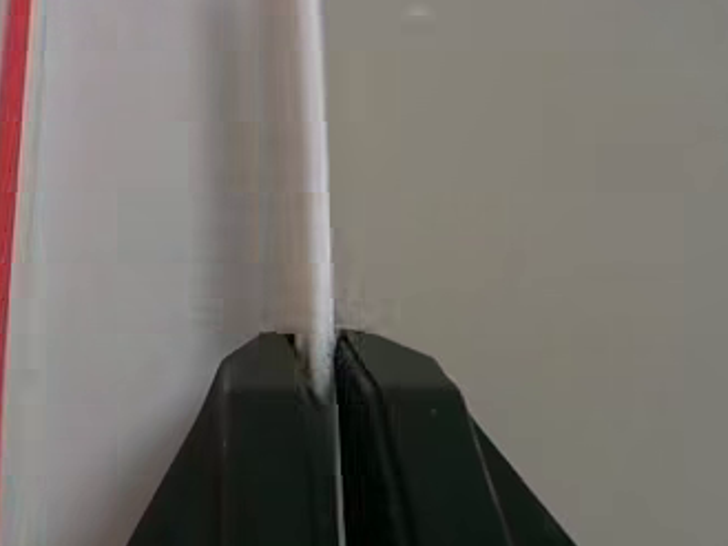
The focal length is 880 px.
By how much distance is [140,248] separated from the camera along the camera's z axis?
110mm

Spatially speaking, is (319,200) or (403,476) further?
(319,200)

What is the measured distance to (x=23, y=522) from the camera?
9.7cm

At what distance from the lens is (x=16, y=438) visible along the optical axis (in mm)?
101

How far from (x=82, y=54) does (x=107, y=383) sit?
48 millimetres

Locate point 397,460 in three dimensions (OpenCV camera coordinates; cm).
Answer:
(0.3, 1.5, 7.0)

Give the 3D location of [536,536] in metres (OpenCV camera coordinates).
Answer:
(0.013, 0.020, 0.067)

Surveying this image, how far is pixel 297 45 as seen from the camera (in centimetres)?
12.0

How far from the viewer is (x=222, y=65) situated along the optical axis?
120mm

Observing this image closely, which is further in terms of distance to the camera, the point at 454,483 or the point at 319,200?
the point at 319,200

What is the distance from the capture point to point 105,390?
0.340 feet

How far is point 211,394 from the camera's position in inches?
3.00

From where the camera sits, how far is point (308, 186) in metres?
0.113

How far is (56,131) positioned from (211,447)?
0.213ft

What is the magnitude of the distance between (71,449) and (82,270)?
0.023 m

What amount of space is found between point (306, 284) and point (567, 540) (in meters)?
0.049

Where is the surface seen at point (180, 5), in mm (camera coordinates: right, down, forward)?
(-26, -38, 123)

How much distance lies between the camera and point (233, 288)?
0.108 metres

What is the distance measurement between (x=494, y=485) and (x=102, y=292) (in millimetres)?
59
